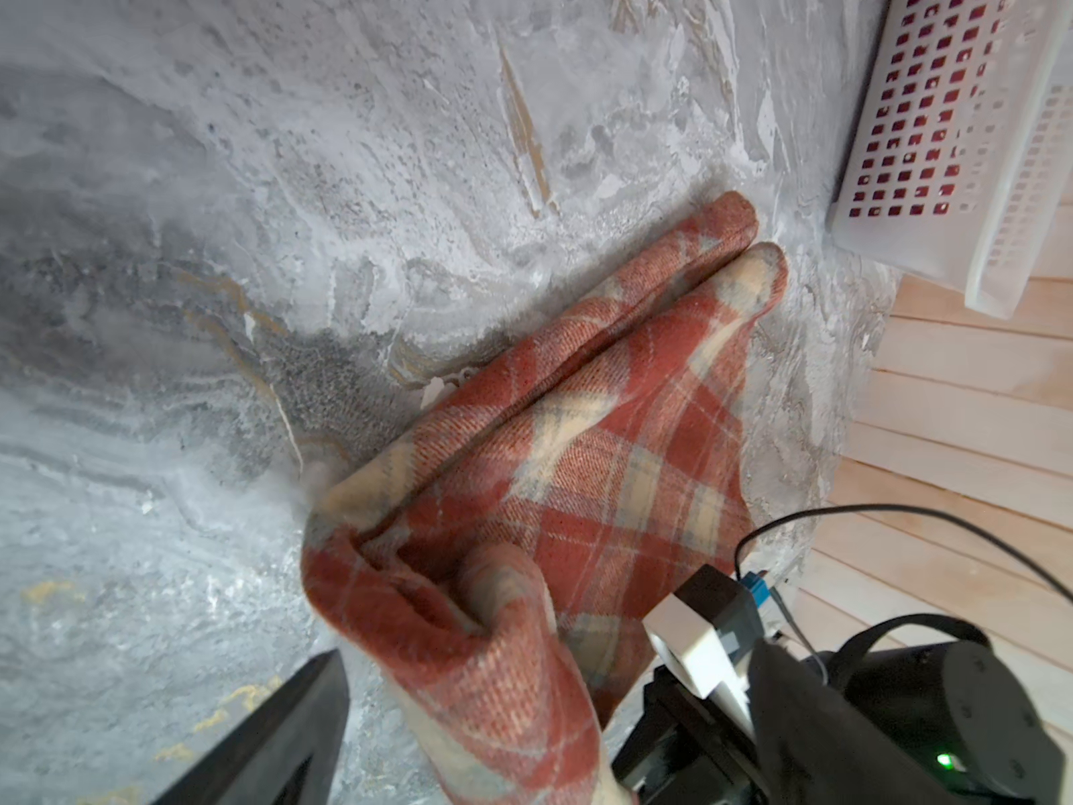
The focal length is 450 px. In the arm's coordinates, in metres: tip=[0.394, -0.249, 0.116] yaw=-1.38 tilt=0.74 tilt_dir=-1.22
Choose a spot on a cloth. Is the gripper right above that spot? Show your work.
Cloth: pixel (520, 512)
Where the gripper would land: (380, 501)
Error right in the picture ≈ 0.060 m
Error up in the picture ≈ -0.030 m
Picture right, in the arm's axes = (cos(yaw), sin(yaw)) = (cos(-1.38), sin(-1.38)) = (0.190, -0.982)
Picture up, in the arm's axes = (-sin(yaw), cos(yaw)) = (0.982, 0.190)
Move = error right × picture right + error up × picture up = 0.060 × (0.190, -0.982) + (-0.030) × (0.982, 0.190) = (-0.018, -0.065) m
Target = tip + move = (0.394, -0.249) + (-0.018, -0.065) = (0.376, -0.314) m
Length of the move = √((-0.018)² + (-0.065)²) = 0.067 m
Lined up (within 0.02 m)? 0.067 ≥ 0.02, so no
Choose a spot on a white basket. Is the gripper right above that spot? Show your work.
White basket: pixel (989, 74)
Where the gripper would land: (380, 501)
Error right in the picture ≈ 0.352 m
Error up in the picture ≈ 0.159 m
Picture right, in the arm's axes = (cos(yaw), sin(yaw)) = (cos(-1.38), sin(-1.38)) = (0.190, -0.982)
Picture up, in the arm's axes = (-sin(yaw), cos(yaw)) = (0.982, 0.190)
Move = error right × picture right + error up × picture up = 0.352 × (0.190, -0.982) + 0.159 × (0.982, 0.190) = (0.223, -0.315) m
Target = tip + move = (0.394, -0.249) + (0.223, -0.315) = (0.617, -0.564) m
Length of the move = √(0.223² + (-0.315)²) = 0.386 m
Lined up (within 0.02 m)? 0.386 ≥ 0.02, so no
